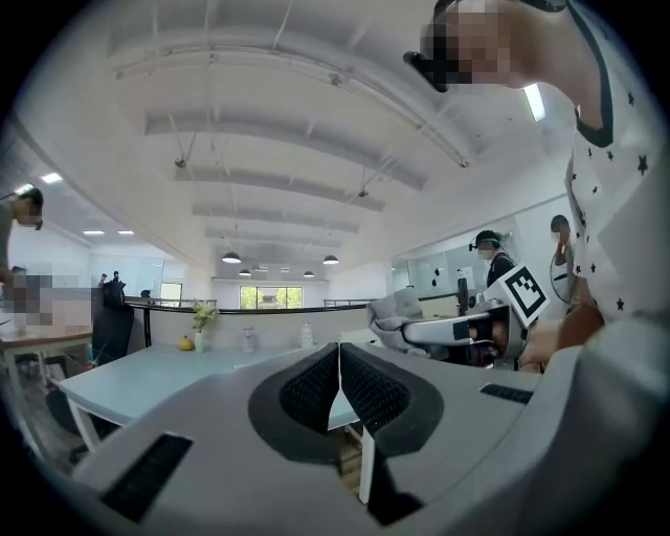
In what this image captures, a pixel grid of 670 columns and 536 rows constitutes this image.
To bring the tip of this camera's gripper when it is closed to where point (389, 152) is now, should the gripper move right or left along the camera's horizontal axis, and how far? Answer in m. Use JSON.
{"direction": "right", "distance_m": 0.998}

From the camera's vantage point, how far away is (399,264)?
214.90 inches

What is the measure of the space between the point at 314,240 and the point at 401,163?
13.650 feet

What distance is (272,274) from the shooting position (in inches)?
235.59

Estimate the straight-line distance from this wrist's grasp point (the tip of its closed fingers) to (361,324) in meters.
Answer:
1.33

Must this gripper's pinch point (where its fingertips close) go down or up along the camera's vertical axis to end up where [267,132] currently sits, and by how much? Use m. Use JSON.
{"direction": "up", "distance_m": 2.119}

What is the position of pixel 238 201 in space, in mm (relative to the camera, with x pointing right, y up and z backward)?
(-2682, 1771, -3737)

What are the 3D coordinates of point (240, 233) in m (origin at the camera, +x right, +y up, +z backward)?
(-3.426, 1.154, -5.071)

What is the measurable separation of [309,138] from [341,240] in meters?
4.48

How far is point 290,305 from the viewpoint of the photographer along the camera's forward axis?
5548 millimetres

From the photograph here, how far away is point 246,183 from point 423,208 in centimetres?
413.7

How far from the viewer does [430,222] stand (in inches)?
129.90

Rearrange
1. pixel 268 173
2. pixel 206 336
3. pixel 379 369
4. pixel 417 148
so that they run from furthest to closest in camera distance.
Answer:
pixel 268 173 > pixel 417 148 > pixel 206 336 > pixel 379 369

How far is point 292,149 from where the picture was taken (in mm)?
2360

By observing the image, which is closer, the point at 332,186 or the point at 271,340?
the point at 271,340

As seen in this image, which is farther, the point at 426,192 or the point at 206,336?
the point at 426,192

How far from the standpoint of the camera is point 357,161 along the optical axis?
2579 mm

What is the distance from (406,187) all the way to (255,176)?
11.741 ft

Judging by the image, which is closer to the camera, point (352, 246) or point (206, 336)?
point (206, 336)

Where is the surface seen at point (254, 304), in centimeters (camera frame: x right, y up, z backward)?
(-295.7, -137.0, -528.2)

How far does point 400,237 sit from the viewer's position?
4.12 metres

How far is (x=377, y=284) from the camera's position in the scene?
4987 mm

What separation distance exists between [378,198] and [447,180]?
182.3 cm

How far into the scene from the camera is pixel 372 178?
2.77 meters

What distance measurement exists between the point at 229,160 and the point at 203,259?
3663mm

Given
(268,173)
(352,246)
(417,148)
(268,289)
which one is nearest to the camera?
(417,148)

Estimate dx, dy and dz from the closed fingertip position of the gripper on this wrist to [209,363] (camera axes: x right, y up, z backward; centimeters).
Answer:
(-65.0, -44.2, -49.0)
